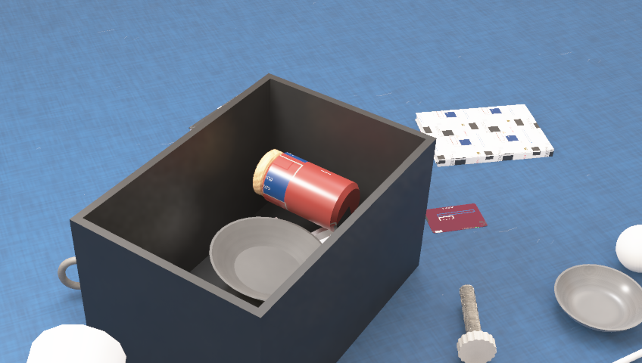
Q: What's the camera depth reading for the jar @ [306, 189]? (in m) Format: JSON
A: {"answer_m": 1.22}
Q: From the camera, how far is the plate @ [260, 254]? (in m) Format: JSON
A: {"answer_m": 1.21}
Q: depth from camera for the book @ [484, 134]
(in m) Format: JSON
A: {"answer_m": 1.58}
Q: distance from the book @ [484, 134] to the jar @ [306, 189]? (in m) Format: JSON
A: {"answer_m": 0.47}
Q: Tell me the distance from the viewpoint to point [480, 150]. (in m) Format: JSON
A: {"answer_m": 1.54}
